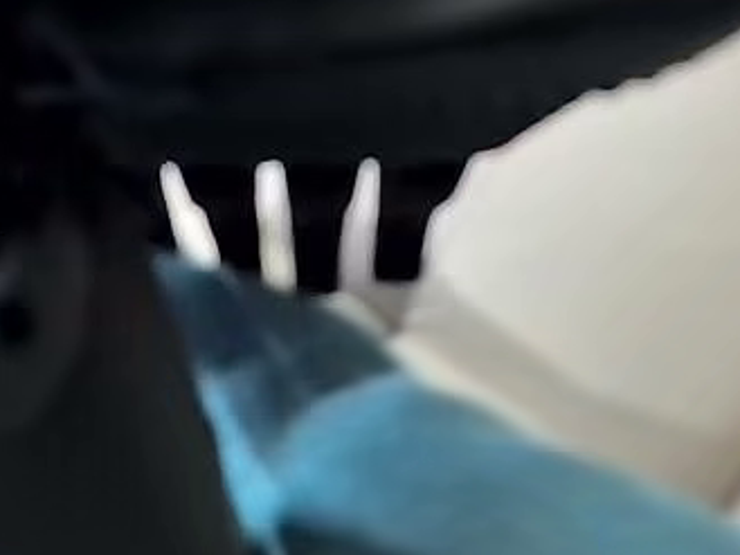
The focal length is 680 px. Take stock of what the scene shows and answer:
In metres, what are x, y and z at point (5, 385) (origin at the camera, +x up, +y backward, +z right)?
(-0.009, -0.053, -0.030)

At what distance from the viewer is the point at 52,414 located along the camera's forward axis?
55mm

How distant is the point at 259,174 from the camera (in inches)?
4.45

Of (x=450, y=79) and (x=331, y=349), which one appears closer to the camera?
(x=450, y=79)

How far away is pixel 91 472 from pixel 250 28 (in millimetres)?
41

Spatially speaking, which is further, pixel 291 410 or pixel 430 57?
pixel 291 410

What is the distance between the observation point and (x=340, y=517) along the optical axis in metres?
0.10

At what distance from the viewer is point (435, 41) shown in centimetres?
5.6

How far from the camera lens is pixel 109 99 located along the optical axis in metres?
0.06

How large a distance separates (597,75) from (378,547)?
0.07 metres

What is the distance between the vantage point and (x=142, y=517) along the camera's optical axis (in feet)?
0.21

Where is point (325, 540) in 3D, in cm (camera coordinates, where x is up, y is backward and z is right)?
(-3.7, -9.5, -0.6)

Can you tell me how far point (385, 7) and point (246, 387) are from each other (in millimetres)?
68

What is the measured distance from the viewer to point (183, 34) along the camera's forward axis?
0.05m

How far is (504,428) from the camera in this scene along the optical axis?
11.0 centimetres

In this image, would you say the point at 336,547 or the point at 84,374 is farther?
the point at 336,547

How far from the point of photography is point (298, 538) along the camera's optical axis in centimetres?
9.5

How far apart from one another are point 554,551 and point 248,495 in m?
0.04

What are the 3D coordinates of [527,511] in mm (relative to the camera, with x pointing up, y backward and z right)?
(-34, -101, 23)
